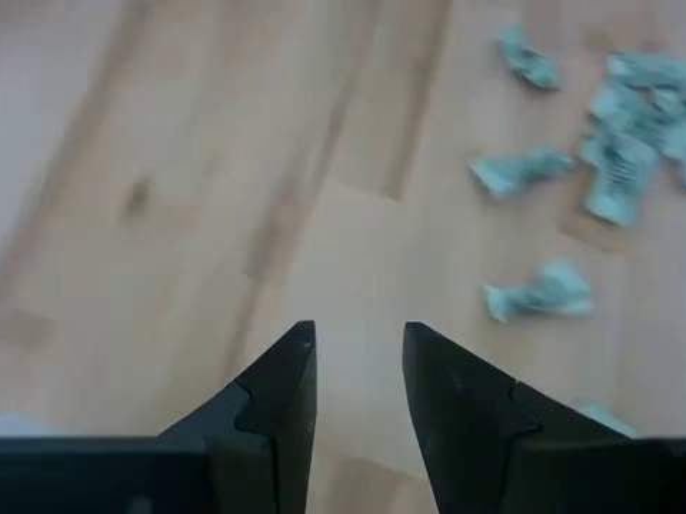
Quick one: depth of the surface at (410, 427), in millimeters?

Maybe 215 mm.

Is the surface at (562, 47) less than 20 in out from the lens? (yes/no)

yes

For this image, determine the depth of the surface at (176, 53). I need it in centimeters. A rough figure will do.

I'd say 25 cm.

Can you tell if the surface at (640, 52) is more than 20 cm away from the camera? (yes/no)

yes

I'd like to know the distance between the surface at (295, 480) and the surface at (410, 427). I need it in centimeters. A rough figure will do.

Around 15 cm.

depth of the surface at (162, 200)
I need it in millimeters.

224 mm.

